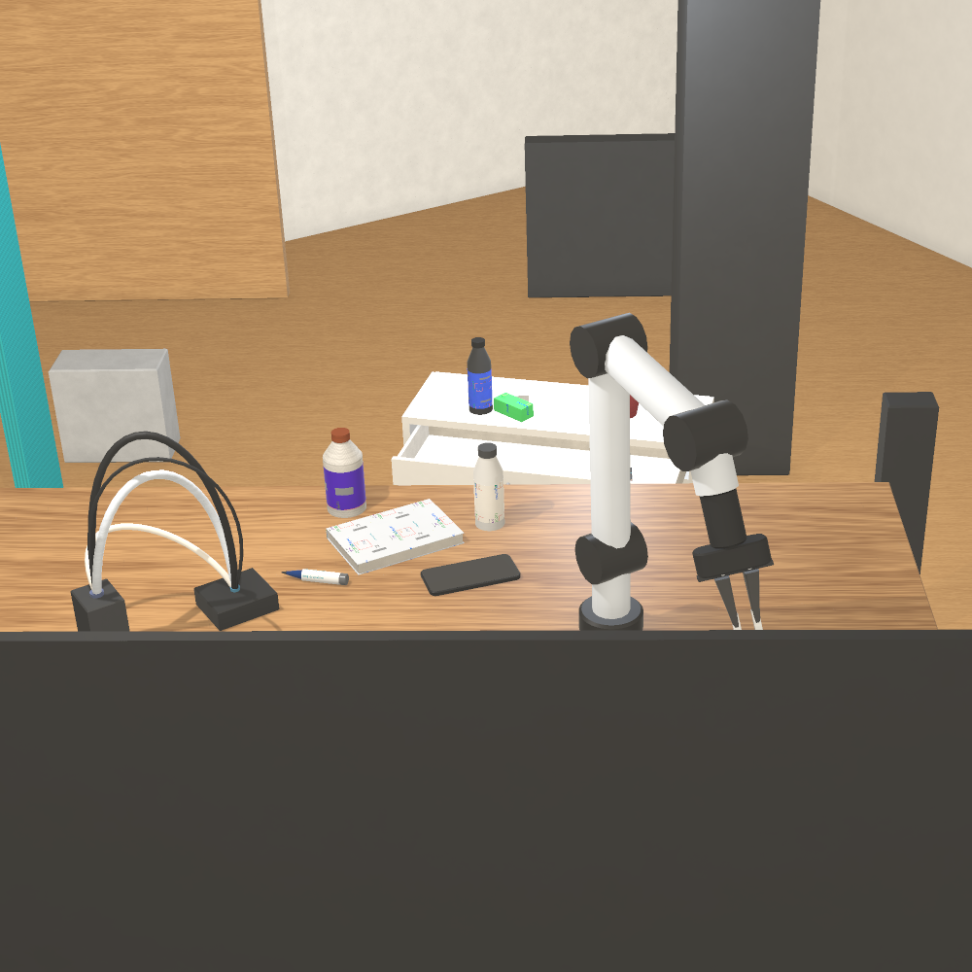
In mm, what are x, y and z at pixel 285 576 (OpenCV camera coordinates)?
(-313, 142, 2603)

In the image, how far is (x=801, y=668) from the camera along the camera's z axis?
1.998 m

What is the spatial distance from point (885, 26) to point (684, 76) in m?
1.979

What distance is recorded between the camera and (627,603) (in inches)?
94.88

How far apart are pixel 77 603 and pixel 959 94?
3.883 metres

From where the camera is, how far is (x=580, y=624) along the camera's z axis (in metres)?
2.431

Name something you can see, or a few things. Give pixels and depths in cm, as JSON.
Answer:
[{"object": "book", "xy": [395, 536], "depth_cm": 266.0}]

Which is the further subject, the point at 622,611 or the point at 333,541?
the point at 333,541

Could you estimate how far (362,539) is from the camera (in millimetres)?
2653

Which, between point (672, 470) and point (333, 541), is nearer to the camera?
point (333, 541)

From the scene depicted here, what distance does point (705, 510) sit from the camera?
207.7 cm

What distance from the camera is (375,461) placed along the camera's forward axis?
4.482 meters

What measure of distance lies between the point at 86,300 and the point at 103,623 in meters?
3.320

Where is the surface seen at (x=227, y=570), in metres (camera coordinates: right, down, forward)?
(-0.389, 0.127, 2.512)

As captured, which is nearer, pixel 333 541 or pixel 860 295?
pixel 333 541

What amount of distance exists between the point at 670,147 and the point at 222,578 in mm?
3002

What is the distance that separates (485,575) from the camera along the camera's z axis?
2.571 metres

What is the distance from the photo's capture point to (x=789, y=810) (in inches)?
82.98
